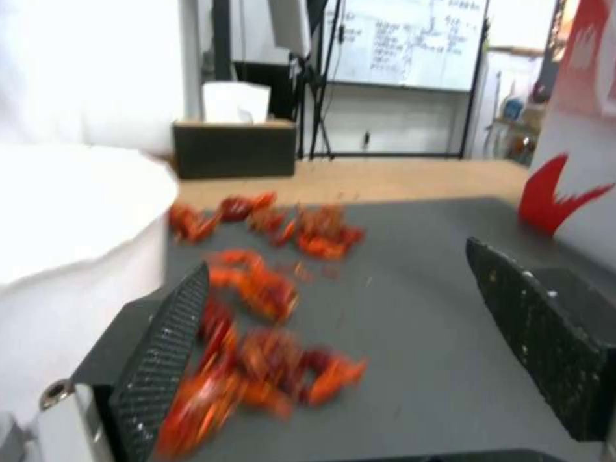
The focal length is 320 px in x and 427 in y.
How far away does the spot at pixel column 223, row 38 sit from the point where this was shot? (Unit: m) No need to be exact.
Approx. 0.75m.

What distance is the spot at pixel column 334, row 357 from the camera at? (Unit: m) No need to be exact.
Approx. 0.24m.

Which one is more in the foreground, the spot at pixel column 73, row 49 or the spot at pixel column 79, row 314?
The spot at pixel column 79, row 314.

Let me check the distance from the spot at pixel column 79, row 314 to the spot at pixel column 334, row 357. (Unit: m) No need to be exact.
Approx. 0.17m.

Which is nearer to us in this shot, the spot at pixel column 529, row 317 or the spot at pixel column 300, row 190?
The spot at pixel column 529, row 317.

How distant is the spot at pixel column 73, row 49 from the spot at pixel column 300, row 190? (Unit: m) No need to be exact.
Approx. 0.45m.

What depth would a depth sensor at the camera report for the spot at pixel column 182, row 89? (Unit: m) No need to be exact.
Approx. 0.63m.

